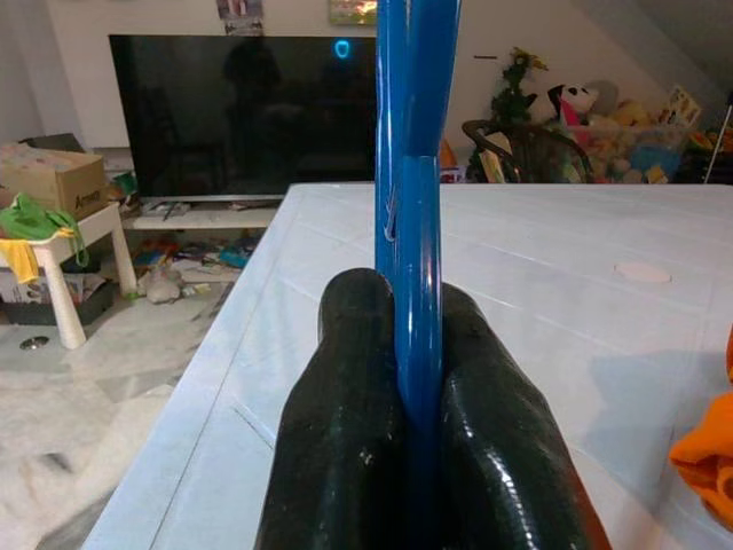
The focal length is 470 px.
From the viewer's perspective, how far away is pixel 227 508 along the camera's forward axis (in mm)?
198

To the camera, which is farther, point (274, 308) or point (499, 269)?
point (499, 269)

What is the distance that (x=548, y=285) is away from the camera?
415 mm

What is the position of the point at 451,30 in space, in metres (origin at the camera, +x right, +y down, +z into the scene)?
(0.011, -0.033, 0.063)

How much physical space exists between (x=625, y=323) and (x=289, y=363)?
0.25 metres

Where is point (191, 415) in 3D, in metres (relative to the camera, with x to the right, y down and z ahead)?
(-0.097, 0.077, 0.252)

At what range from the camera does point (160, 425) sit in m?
0.24

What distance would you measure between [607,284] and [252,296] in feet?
1.03

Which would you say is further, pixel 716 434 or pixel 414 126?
pixel 716 434

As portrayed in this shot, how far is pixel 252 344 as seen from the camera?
12.62 inches

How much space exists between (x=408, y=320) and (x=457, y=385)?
11 millimetres

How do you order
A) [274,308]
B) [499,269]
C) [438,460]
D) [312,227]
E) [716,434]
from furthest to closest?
[312,227]
[499,269]
[274,308]
[716,434]
[438,460]

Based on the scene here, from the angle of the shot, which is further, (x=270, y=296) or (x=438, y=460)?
(x=270, y=296)

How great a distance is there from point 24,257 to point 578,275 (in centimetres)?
161.5

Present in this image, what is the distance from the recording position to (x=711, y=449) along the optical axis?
17.7cm

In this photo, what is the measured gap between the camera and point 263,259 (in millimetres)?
469

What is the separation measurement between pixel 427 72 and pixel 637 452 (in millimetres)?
240

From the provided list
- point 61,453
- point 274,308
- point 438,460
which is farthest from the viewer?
point 61,453

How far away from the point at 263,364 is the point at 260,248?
0.23 m

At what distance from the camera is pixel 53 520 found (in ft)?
3.28

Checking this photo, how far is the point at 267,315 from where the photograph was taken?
14.11 inches

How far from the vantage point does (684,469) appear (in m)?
0.19

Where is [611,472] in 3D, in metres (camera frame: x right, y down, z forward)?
(0.114, 0.095, 0.220)
